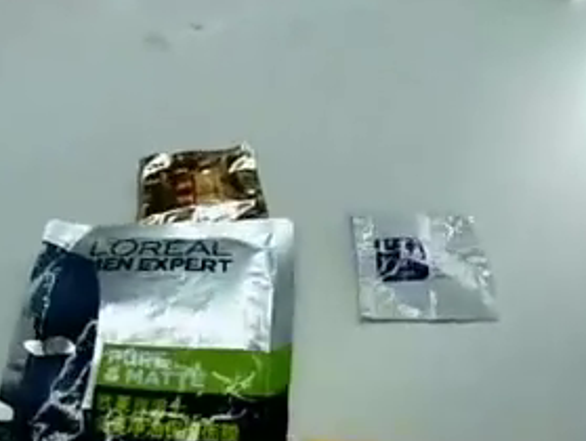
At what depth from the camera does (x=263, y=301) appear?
16.1 centimetres

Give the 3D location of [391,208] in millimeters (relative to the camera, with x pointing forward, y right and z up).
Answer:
(227, 52, 6)

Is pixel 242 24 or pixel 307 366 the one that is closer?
pixel 307 366

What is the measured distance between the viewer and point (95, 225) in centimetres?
17.8

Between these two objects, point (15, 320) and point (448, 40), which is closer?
point (15, 320)

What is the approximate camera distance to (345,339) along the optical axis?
168 mm

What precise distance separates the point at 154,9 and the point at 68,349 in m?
0.408

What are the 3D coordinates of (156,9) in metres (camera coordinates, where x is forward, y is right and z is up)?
(0.429, -0.140, 0.234)

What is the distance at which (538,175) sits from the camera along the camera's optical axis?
27.7 cm

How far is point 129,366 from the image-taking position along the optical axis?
0.449 feet

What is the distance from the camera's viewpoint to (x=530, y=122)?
0.337 metres

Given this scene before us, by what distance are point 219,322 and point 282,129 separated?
0.491ft

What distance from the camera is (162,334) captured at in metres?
0.146

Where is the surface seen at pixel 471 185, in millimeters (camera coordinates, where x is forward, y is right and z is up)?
(253, 109, 22)

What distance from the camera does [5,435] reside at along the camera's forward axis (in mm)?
114

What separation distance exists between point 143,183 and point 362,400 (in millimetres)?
145

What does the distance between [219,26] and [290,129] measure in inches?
7.68

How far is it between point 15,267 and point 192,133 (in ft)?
0.423

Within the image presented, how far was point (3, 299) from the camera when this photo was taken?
15.7cm

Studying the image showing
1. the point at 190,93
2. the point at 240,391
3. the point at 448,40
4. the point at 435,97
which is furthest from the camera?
the point at 448,40

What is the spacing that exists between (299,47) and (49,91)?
21.3cm

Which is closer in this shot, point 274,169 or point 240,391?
point 240,391

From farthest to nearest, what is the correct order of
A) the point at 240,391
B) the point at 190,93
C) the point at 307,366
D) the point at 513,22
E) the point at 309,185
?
the point at 513,22 > the point at 190,93 > the point at 309,185 > the point at 307,366 > the point at 240,391
